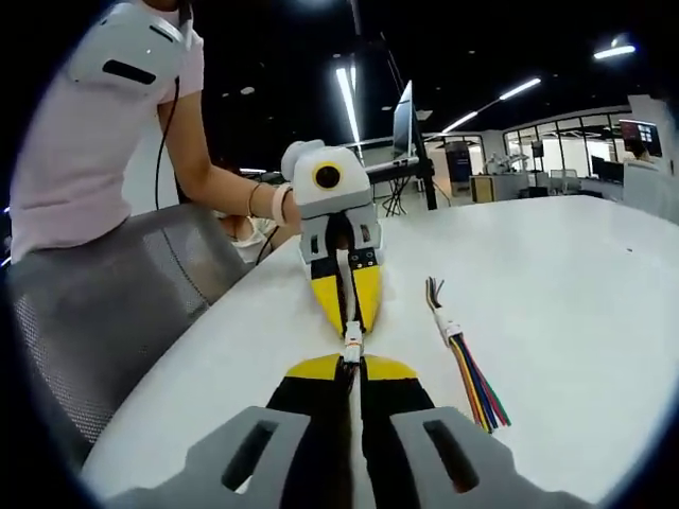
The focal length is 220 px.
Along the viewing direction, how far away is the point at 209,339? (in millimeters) 181
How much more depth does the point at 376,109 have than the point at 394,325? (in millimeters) 3848
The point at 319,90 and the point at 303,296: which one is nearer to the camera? point at 303,296
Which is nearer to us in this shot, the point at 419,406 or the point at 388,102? point at 419,406
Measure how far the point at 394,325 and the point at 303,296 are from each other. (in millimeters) 117
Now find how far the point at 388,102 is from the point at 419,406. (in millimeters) 4983
